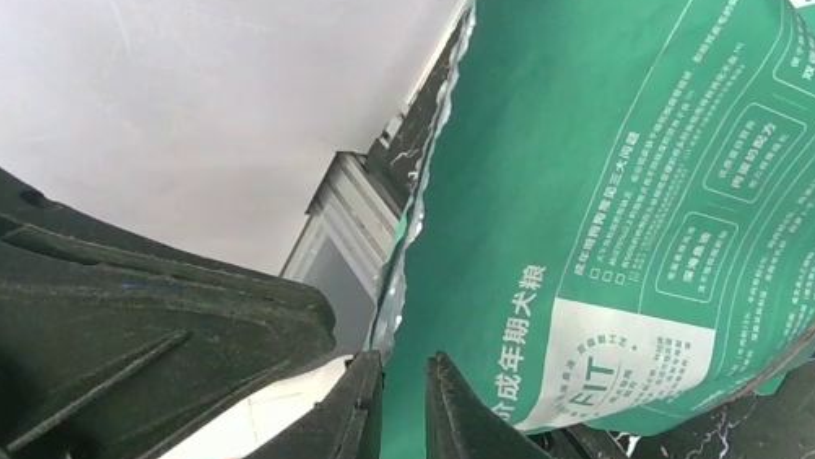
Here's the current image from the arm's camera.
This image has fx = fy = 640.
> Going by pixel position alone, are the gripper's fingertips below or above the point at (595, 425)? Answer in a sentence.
The gripper's fingertips appear above the point at (595, 425) in the photo.
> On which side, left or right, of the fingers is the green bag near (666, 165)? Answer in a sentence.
From the hand's current position, the green bag near (666, 165) is to the right.
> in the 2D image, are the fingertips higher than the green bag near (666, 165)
No.
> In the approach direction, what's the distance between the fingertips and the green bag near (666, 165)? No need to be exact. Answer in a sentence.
The approach depth from the fingertips to the green bag near (666, 165) is about 0.07 m.
